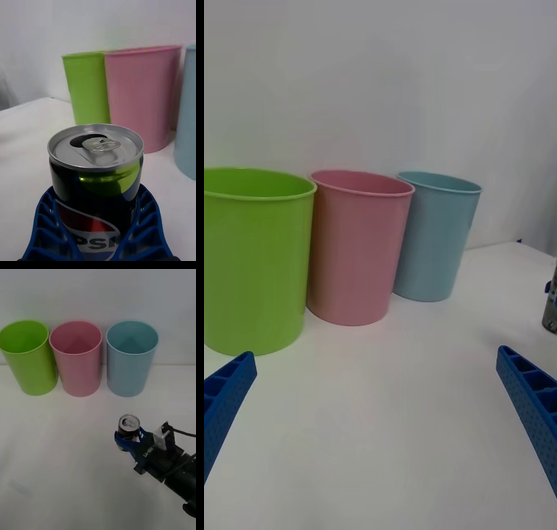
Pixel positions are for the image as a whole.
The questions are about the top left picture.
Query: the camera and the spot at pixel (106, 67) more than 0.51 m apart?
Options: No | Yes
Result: No
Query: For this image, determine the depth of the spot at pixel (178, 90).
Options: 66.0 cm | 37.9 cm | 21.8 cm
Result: 37.9 cm
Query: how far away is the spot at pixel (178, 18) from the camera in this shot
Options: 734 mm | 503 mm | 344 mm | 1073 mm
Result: 344 mm
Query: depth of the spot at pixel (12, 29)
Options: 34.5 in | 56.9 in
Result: 34.5 in
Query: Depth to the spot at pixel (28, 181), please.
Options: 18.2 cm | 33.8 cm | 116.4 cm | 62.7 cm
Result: 33.8 cm
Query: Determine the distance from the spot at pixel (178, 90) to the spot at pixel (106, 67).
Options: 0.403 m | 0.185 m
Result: 0.185 m
